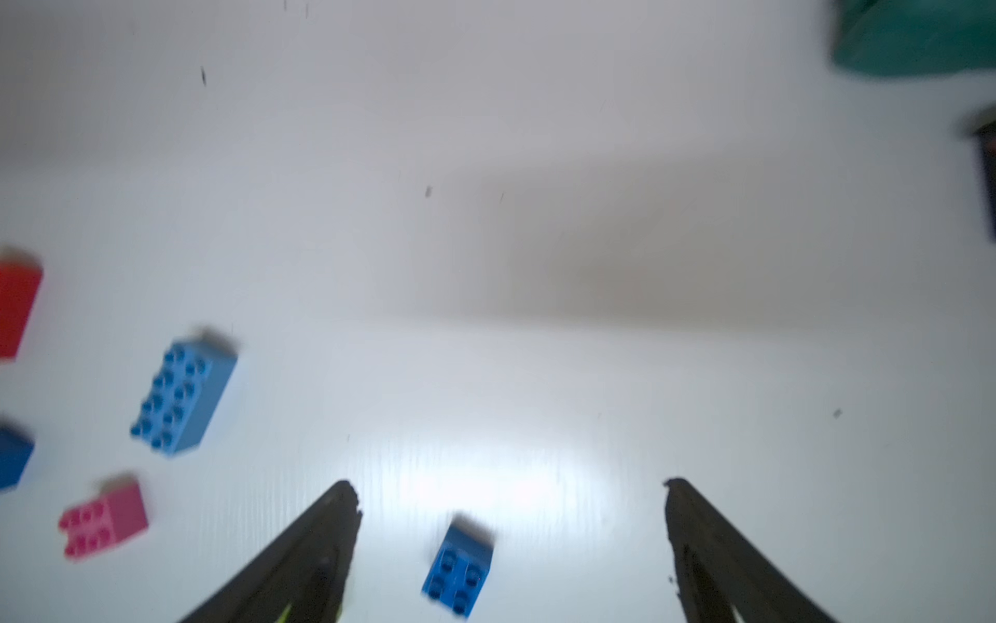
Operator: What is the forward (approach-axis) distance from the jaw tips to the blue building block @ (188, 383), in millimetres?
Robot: 120
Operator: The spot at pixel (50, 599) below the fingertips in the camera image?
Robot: yes
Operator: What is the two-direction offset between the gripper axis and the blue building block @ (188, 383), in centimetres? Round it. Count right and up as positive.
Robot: [-21, -6]
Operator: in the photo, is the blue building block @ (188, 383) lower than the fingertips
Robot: no
